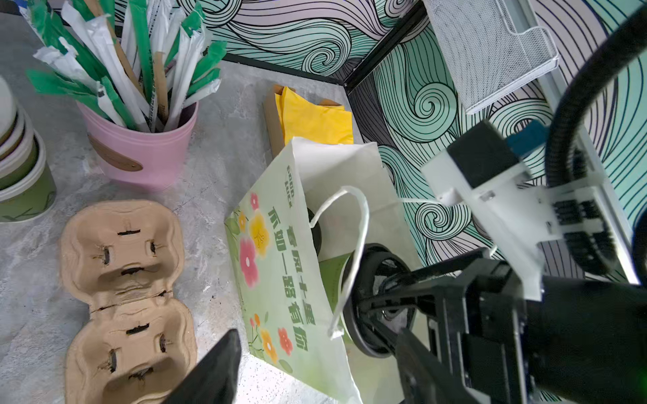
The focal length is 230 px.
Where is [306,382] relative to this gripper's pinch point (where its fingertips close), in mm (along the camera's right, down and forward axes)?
(-12, 113, 132)

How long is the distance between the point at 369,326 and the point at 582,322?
12.0 centimetres

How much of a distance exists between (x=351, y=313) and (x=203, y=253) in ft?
0.912

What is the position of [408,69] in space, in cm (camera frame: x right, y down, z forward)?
(25.8, -37.4, 65.3)

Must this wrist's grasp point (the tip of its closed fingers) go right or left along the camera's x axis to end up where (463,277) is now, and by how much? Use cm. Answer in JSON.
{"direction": "right", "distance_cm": 8.2}

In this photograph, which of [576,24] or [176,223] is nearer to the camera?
[176,223]

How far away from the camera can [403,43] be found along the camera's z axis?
64.9 cm

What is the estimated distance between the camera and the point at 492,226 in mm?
128

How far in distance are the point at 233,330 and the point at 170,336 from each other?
25.6cm

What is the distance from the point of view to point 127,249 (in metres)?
0.287

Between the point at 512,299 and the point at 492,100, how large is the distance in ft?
1.739

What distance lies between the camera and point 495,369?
0.340ft

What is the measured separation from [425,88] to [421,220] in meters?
0.360

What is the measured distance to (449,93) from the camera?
23.24 inches

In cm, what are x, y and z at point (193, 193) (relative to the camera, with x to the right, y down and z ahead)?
(-21.0, -2.3, 38.1)

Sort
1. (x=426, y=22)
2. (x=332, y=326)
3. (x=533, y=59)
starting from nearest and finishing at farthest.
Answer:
1. (x=332, y=326)
2. (x=533, y=59)
3. (x=426, y=22)

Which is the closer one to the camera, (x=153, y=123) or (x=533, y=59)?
(x=153, y=123)

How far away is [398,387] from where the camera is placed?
0.262 metres

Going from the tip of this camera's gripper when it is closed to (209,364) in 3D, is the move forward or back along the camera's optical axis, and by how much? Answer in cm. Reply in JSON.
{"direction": "back", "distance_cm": 2.3}

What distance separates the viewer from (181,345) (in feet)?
0.868

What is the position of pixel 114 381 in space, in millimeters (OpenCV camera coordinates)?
(-227, 180, 251)

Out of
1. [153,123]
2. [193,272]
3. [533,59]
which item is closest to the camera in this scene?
[153,123]

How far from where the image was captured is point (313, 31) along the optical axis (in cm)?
57.0

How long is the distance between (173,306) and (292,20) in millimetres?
582

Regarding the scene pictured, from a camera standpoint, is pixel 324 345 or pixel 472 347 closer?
pixel 472 347

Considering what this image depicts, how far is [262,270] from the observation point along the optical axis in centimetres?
27.5

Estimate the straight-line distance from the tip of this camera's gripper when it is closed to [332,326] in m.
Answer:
0.090
